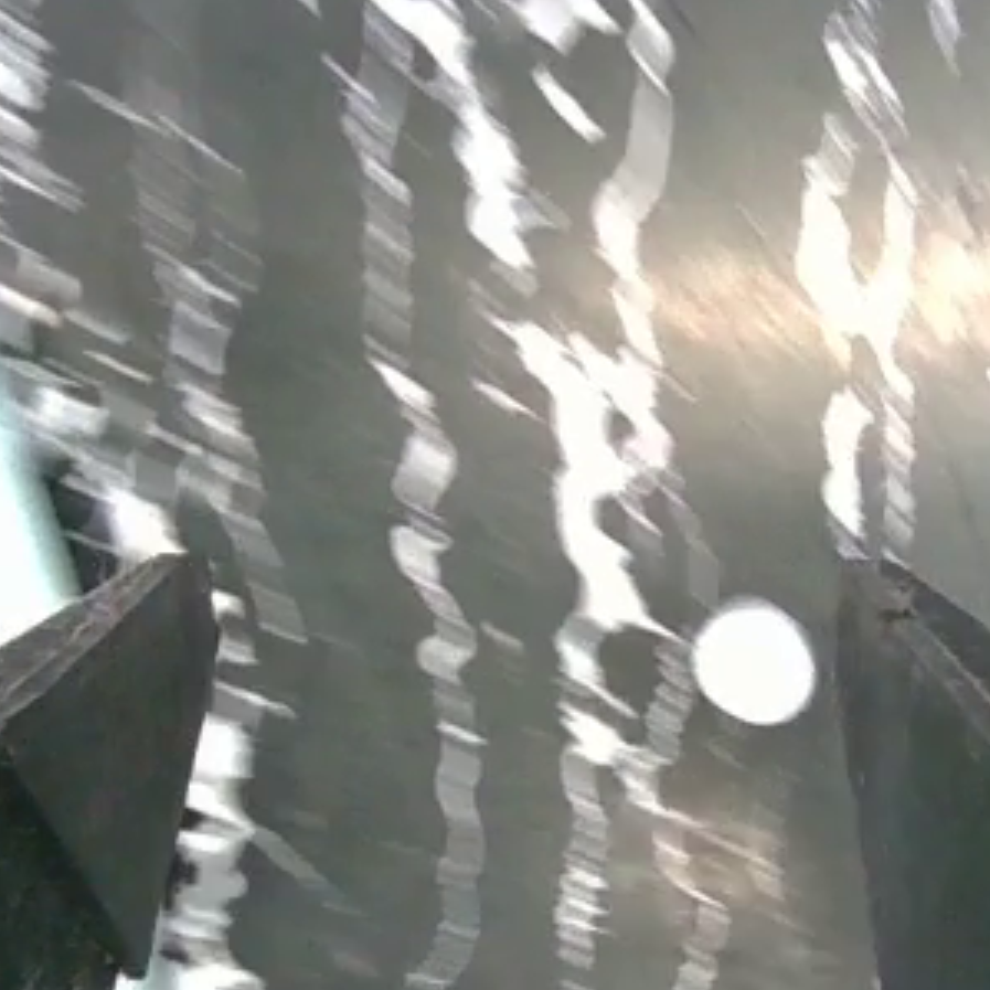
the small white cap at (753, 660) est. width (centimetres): 2.6
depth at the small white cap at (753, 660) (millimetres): 294
